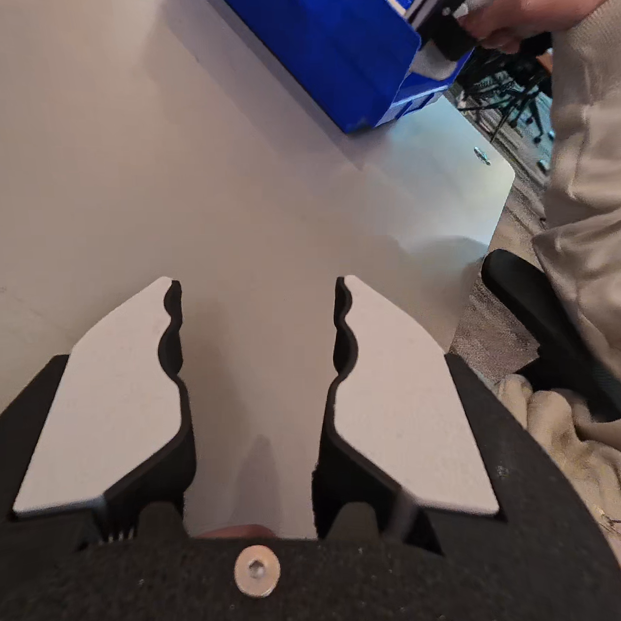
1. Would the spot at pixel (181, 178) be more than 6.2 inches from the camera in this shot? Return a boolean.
true
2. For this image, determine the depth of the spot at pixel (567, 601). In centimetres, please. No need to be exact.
5 centimetres.
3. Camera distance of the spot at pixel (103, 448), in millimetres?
Roughly 64 millimetres from the viewpoint.
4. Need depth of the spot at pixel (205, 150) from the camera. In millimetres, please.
Roughly 264 millimetres.
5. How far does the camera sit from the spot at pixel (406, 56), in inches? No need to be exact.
The spot at pixel (406, 56) sits about 13 inches away.
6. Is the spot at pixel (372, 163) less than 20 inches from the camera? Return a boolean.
true
